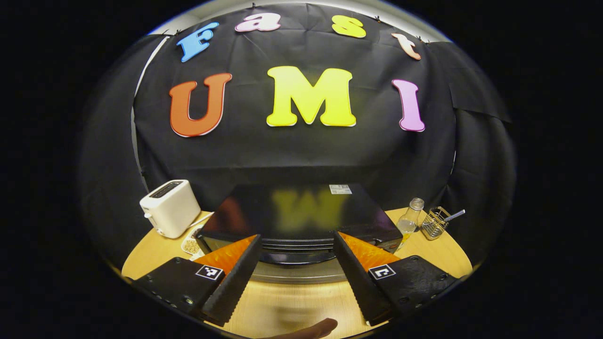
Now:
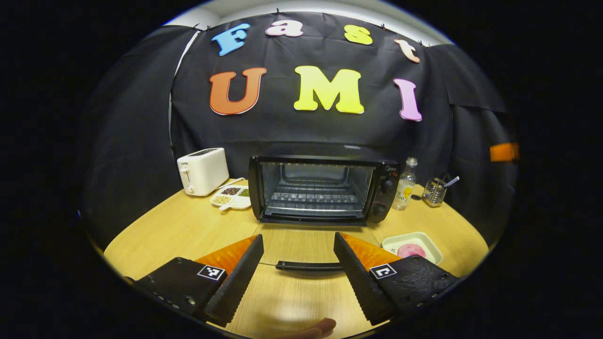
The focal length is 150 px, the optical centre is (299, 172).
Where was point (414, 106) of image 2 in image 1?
[417, 113]
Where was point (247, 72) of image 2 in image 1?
[209, 80]
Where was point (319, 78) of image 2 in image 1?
[299, 82]
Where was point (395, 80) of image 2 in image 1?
[393, 81]
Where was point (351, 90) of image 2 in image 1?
[339, 96]
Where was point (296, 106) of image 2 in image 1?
[269, 121]
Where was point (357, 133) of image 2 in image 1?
[347, 151]
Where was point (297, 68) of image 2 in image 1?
[270, 70]
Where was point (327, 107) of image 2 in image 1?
[309, 120]
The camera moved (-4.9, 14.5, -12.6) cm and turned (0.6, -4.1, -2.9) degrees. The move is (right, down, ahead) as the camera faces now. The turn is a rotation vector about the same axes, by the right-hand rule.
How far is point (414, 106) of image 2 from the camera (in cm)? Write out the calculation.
Same point in image 1: (417, 113)
Lens distortion: too large to triangulate
Estimated depth ≈ 59.5 cm
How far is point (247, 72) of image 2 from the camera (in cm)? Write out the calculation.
Same point in image 1: (209, 80)
Lens distortion: too large to triangulate
Estimated depth ≈ 59.5 cm
